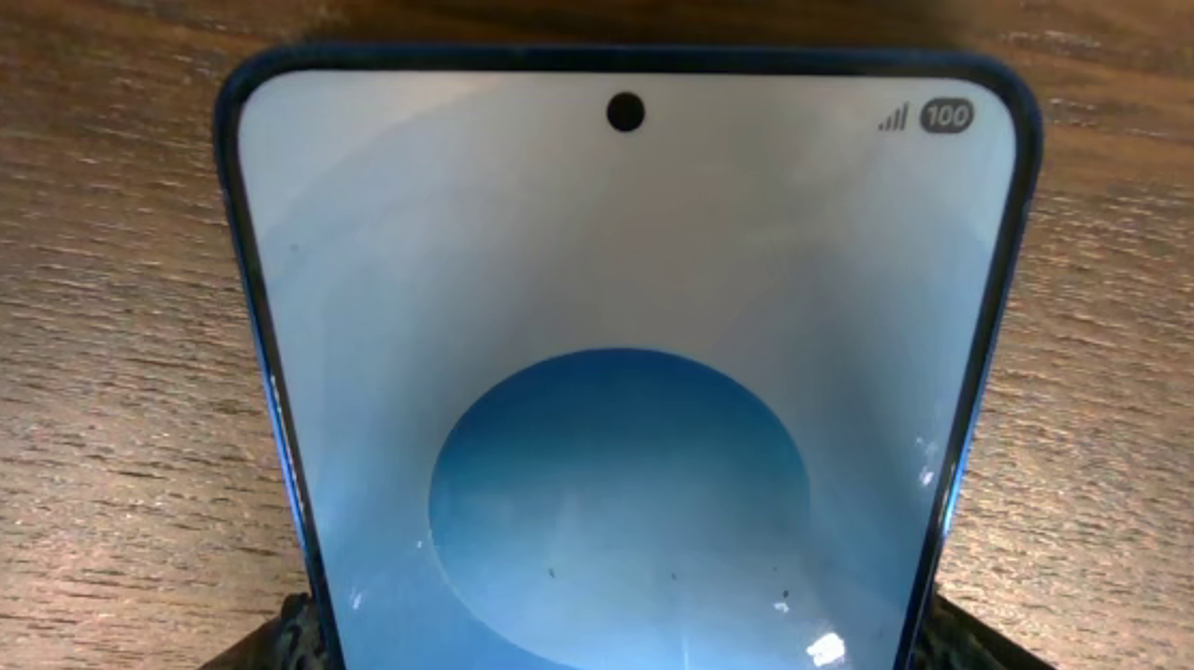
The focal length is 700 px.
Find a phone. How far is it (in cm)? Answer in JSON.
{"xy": [628, 265], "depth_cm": 6.5}
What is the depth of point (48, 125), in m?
0.071
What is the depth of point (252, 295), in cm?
6.7
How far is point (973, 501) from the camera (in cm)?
9.0
